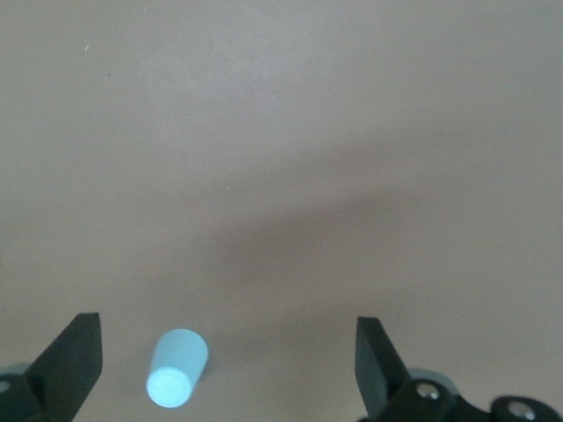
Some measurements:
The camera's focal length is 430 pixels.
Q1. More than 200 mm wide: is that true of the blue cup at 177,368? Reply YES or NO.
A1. NO

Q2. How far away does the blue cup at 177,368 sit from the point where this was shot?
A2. 537 mm

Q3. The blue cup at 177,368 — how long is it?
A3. 102 mm

